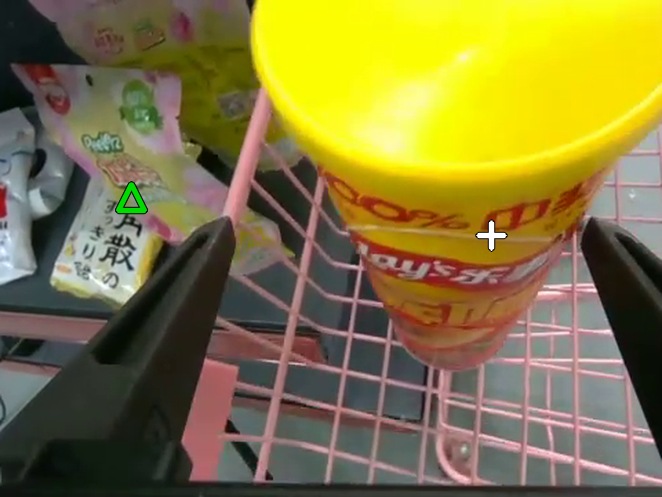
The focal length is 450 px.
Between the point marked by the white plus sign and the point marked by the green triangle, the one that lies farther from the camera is the point marked by the green triangle.
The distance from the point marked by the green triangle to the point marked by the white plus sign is 369mm.
